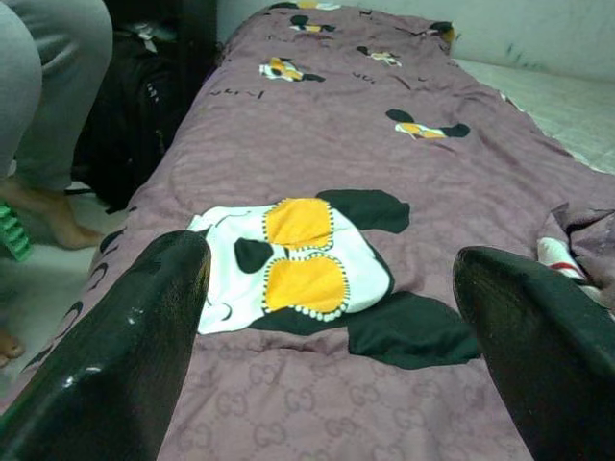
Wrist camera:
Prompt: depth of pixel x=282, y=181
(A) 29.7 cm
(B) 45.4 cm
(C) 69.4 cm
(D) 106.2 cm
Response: (B) 45.4 cm

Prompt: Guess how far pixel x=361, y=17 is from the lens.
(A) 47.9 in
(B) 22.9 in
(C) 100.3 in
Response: (A) 47.9 in

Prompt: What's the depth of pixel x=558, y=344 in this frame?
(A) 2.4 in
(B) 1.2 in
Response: (A) 2.4 in

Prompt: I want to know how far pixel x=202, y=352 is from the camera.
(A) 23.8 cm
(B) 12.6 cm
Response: (A) 23.8 cm

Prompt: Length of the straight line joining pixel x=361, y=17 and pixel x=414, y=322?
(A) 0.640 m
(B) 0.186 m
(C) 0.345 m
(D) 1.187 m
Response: (D) 1.187 m

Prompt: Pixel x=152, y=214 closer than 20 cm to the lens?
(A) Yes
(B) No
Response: (B) No

